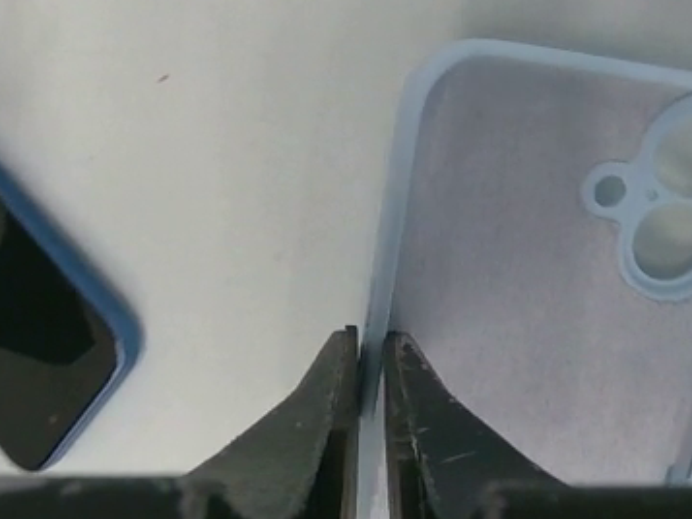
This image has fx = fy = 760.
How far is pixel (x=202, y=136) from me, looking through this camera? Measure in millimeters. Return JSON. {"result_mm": 204}
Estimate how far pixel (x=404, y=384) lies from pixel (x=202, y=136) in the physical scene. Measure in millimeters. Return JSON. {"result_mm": 113}
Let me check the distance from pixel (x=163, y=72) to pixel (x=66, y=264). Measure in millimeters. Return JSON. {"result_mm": 65}
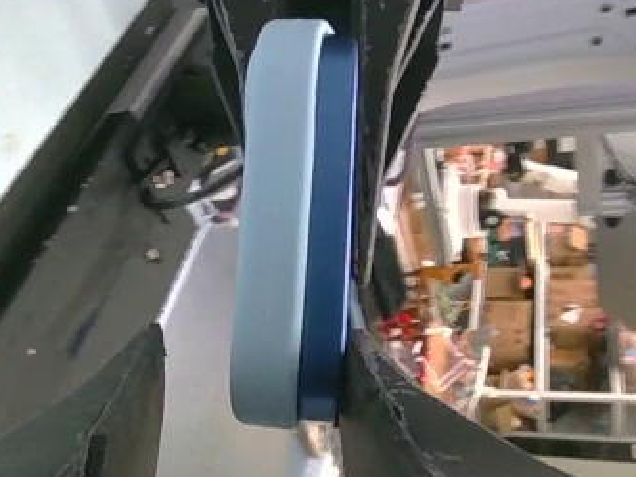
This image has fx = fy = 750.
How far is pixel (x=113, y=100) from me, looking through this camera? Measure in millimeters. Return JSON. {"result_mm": 494}
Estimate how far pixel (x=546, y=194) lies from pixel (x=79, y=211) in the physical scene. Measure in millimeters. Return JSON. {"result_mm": 1217}
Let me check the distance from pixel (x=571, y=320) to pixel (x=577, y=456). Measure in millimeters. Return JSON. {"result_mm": 779}
